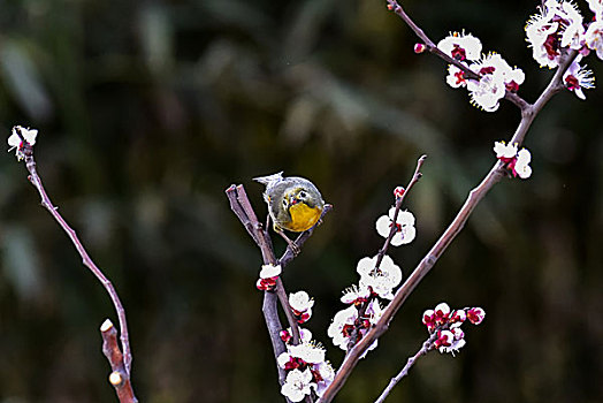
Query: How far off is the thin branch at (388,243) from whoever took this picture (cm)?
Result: 81.0
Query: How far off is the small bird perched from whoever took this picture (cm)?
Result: 87.8
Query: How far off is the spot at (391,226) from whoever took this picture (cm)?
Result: 82.0
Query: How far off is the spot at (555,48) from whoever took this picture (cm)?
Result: 78.3
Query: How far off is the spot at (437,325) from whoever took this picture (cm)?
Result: 83.1
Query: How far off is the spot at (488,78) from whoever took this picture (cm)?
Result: 79.0
